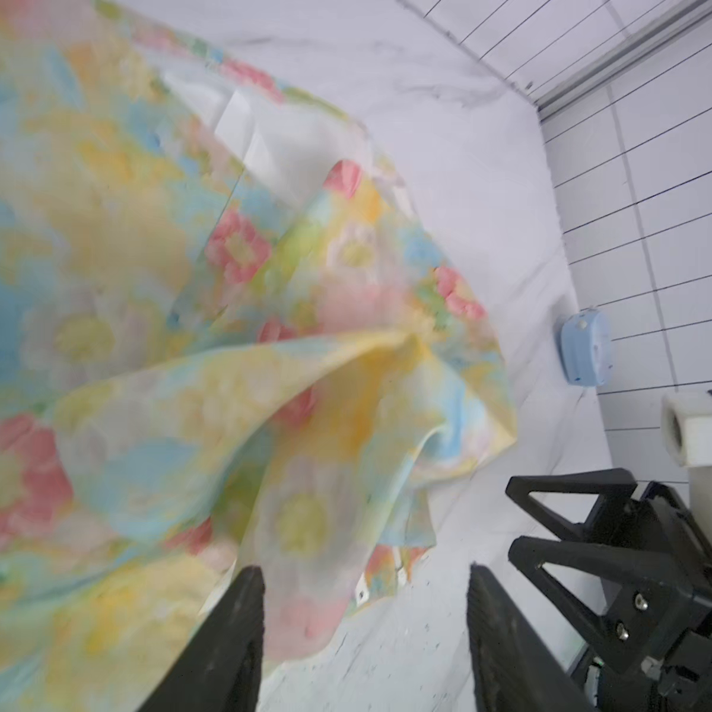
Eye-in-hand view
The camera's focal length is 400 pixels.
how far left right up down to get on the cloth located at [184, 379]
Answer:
Left 0.060 meters, up 0.017 meters.
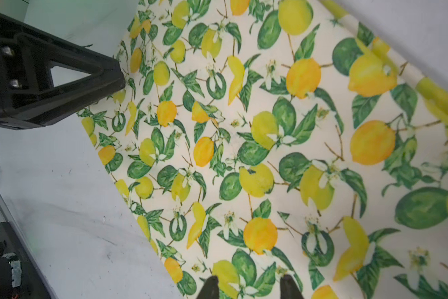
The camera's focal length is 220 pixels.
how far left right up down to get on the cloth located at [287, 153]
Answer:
Right 0.027 meters, up 0.024 meters.
